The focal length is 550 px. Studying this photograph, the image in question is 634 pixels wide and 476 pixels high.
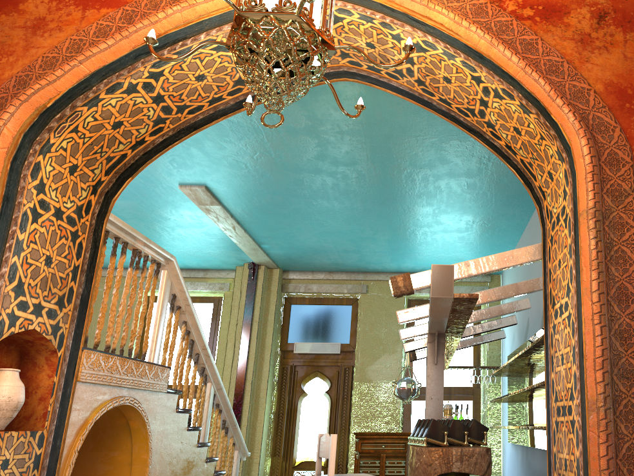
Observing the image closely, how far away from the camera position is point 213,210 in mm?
8582

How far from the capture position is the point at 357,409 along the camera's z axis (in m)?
10.5

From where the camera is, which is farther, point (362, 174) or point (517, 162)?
point (362, 174)

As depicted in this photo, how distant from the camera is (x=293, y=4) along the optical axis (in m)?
2.61

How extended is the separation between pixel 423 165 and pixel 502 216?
2.00 metres

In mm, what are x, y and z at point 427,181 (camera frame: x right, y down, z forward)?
(1393, -734, 7016)

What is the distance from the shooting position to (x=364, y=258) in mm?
10417

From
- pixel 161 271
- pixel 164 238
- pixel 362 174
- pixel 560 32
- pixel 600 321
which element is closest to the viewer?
pixel 600 321

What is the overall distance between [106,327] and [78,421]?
7684 mm

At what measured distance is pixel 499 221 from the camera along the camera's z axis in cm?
807

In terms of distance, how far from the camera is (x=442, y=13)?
12.2ft

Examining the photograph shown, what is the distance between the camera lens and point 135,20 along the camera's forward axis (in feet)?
13.6

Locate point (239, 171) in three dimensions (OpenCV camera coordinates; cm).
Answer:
(-93, -81, 731)

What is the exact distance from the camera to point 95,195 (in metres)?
4.84

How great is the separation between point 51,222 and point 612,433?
3977 millimetres

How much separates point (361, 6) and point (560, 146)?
1.77 metres

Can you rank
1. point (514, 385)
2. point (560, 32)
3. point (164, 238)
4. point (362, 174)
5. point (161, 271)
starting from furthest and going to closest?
point (164, 238) > point (514, 385) > point (362, 174) > point (161, 271) > point (560, 32)

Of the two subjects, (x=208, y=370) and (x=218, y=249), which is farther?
(x=218, y=249)

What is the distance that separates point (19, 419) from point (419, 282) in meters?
2.99

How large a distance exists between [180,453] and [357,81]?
171 inches

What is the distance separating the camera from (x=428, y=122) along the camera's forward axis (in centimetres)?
569

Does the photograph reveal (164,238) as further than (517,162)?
Yes

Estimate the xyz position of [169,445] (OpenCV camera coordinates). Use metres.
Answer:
(-1.48, 2.17, 6.10)
